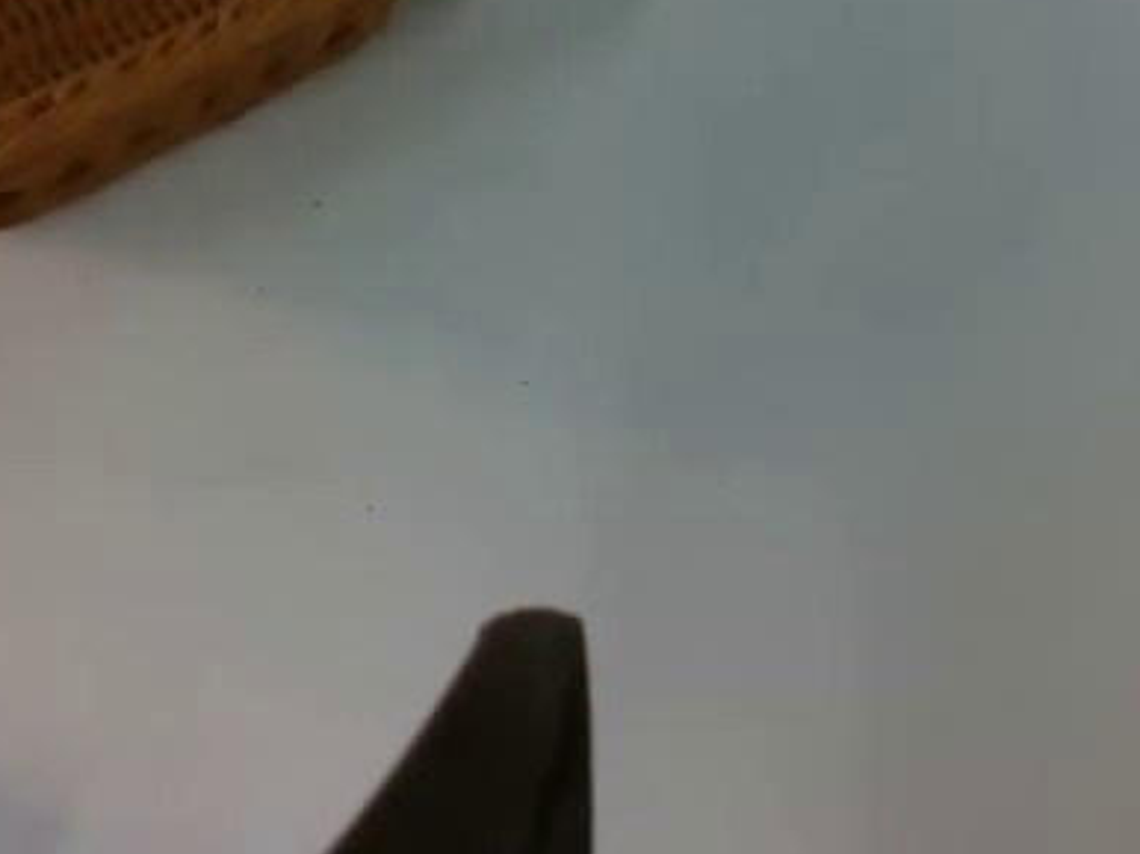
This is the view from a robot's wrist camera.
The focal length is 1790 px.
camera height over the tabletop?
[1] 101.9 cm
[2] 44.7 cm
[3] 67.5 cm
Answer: [2] 44.7 cm
